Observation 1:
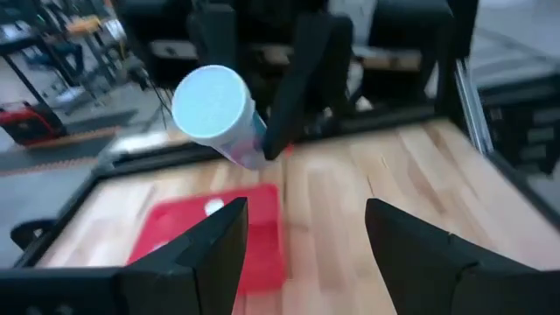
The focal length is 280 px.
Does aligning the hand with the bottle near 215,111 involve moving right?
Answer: No
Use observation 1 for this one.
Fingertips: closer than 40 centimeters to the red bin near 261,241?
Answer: Yes
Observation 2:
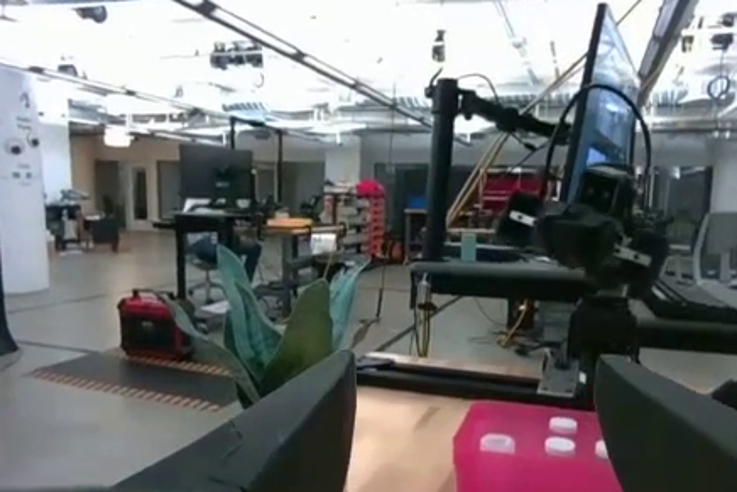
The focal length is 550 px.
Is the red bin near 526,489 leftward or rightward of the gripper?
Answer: Right
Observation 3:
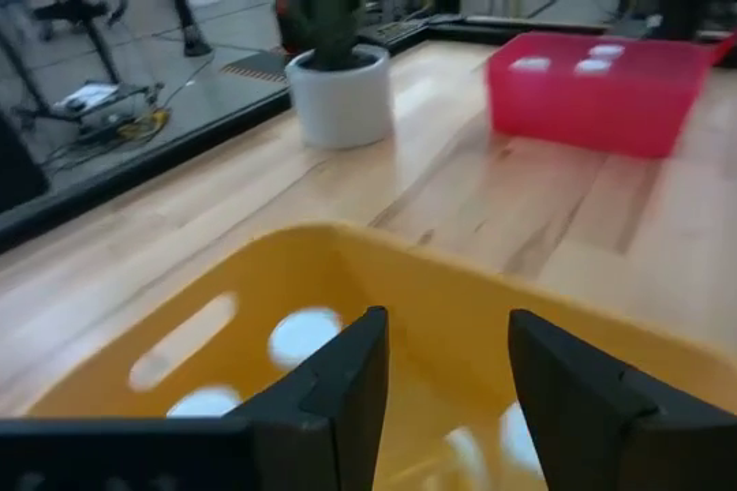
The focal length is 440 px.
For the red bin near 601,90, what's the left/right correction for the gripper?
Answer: Right: 14.7 centimeters
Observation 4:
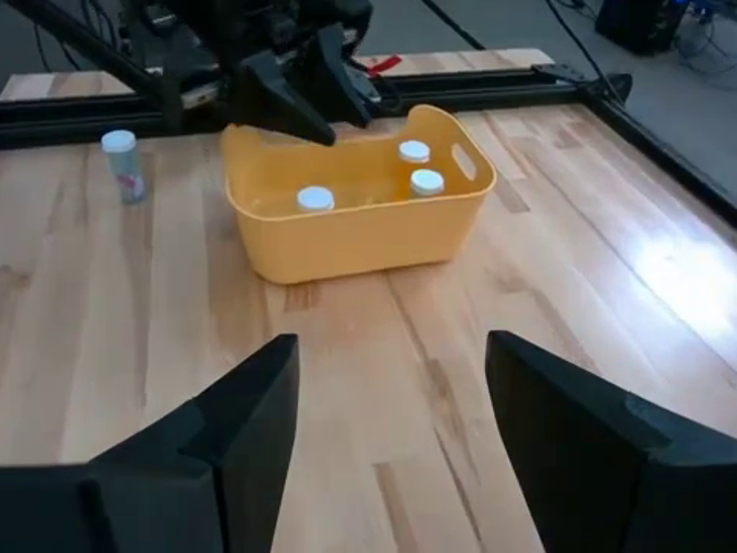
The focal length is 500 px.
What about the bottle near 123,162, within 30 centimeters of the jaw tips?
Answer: No
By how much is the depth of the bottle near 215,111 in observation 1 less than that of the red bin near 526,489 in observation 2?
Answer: 31.7 centimeters
